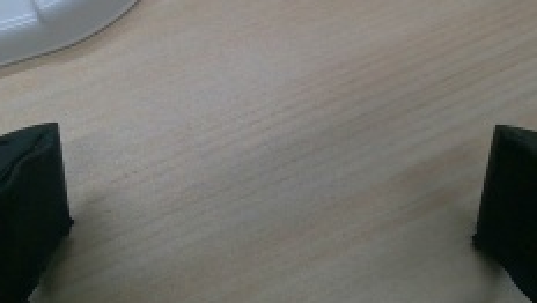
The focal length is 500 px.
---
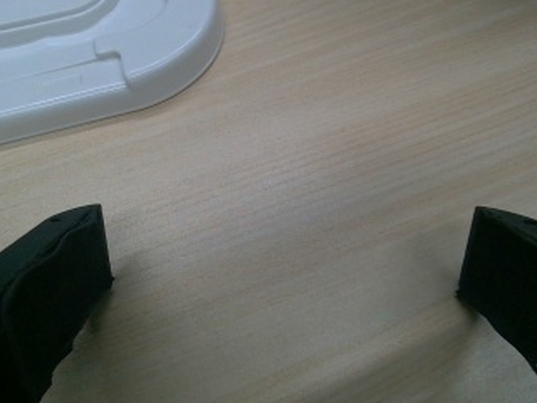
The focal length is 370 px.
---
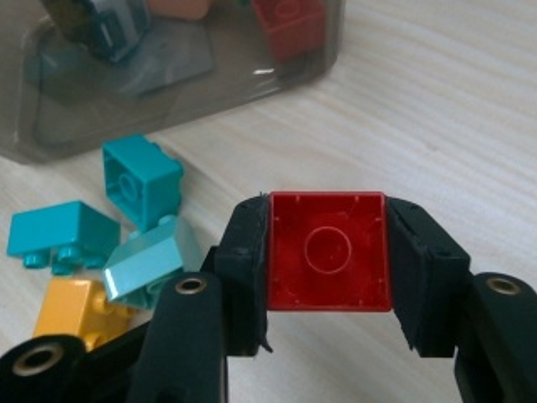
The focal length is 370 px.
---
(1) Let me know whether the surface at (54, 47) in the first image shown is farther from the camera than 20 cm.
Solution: No
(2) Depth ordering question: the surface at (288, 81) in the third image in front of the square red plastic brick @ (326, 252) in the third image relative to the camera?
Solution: No
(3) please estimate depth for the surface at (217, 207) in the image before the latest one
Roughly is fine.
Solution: 11 cm
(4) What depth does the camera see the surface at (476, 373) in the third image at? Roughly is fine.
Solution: 6 cm
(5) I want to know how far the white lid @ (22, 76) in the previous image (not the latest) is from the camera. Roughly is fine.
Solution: 12 cm
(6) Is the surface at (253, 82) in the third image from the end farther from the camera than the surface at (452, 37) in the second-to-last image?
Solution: No
